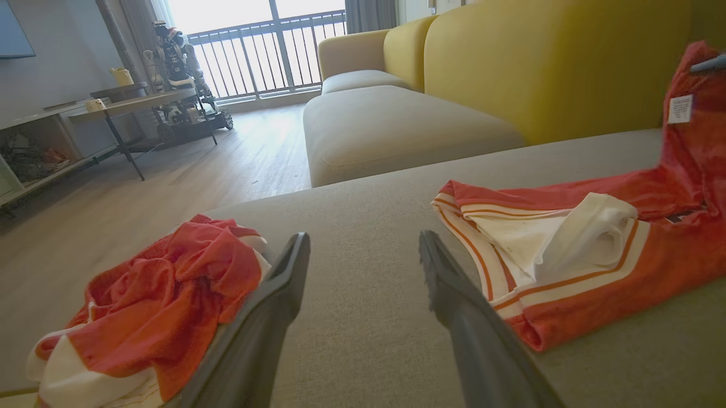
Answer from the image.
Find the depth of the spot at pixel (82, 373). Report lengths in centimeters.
18.6 centimeters
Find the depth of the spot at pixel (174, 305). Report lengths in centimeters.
21.9 centimeters
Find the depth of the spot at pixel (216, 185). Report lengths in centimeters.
155.6 centimeters
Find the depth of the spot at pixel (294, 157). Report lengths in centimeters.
181.7 centimeters
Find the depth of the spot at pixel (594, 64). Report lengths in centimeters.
60.0 centimeters
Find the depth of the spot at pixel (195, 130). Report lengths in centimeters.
256.2 centimeters
